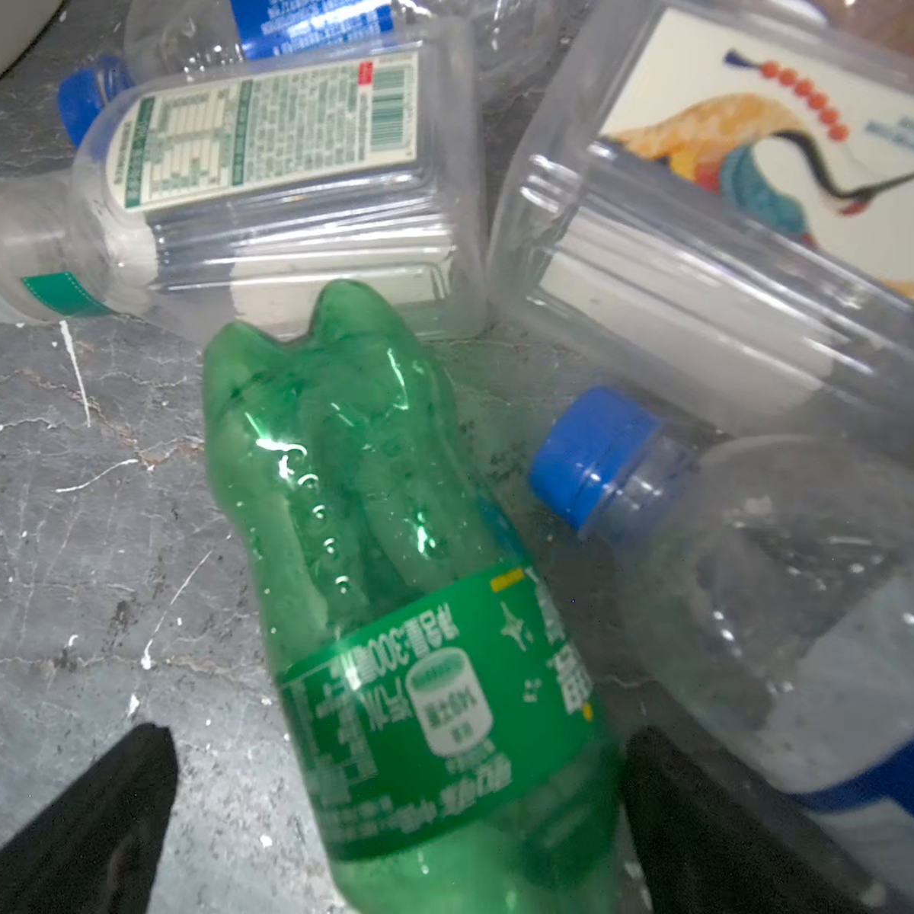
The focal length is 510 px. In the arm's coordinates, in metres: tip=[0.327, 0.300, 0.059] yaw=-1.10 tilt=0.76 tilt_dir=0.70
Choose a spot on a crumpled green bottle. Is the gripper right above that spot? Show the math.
Crumpled green bottle: pixel (411, 633)
Spot straight below the gripper: (391, 749)
Gap right in the image ≈ 0.007 m
Gap up in the image ≈ 0.020 m
Image right, in the arm's axes = (cos(yaw), sin(yaw)) = (cos(-1.10), sin(-1.10)) = (0.454, -0.891)
Image up, in the arm's axes = (-sin(yaw), cos(yaw)) = (0.891, 0.454)
Move = gap right · image right + gap up · image up = 0.007 · (0.454, -0.891) + 0.020 · (0.891, 0.454) = (0.021, 0.003) m
New position = tip + move = (0.327, 0.300) + (0.021, 0.003) = (0.348, 0.303) m
Distance to move = √(0.021² + 0.003²) = 0.021 m
Lined up (within 0.02 m)? 0.021 ≥ 0.02, so no
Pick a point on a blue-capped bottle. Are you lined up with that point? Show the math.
Blue-capped bottle: pixel (807, 618)
Spot straight below the gripper: (391, 749)
Gap right in the image ≈ 0.069 m
Gap up in the image ≈ 0.022 m
Image right, in the arm's axes = (cos(yaw), sin(yaw)) = (cos(-1.10), sin(-1.10)) = (0.454, -0.891)
Image up, in the arm's axes = (-sin(yaw), cos(yaw)) = (0.891, 0.454)
Move = gap right · image right + gap up · image up = 0.069 · (0.454, -0.891) + 0.022 · (0.891, 0.454) = (0.051, -0.051) m
New position = tip + move = (0.327, 0.300) + (0.051, -0.051) = (0.378, 0.249) m
Distance to move = √(0.051² + (-0.051)²) = 0.072 m
Lined up (within 0.02 m)? 0.072 ≥ 0.02, so no
